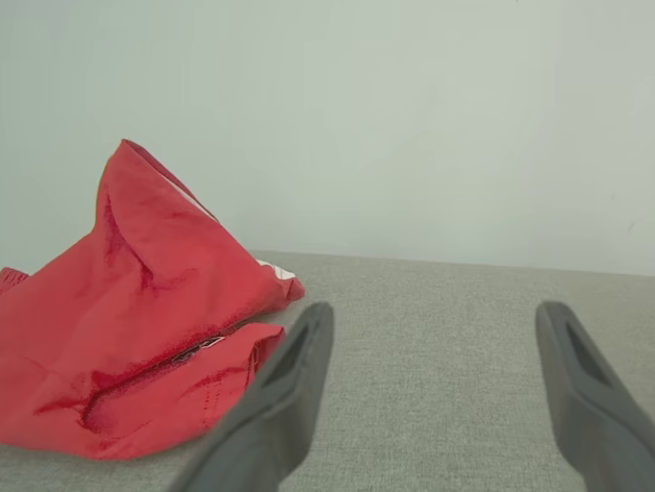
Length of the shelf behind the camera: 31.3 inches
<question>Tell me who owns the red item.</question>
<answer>I can't tell from the photo who owns the red item.</answer>
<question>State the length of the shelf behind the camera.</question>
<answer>The shelf behind the camera is 31.3 inches long.</answer>
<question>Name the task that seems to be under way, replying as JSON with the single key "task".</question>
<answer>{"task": "handling or folding a garment"}</answer>
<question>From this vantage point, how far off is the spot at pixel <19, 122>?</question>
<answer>The depth is 686 mm.</answer>
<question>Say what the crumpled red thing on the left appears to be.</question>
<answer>It appears to be a piece of fabric clothing, possibly a jacket.</answer>
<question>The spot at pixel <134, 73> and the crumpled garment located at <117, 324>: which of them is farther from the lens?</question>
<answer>The spot at pixel <134, 73>, it's more distant.</answer>
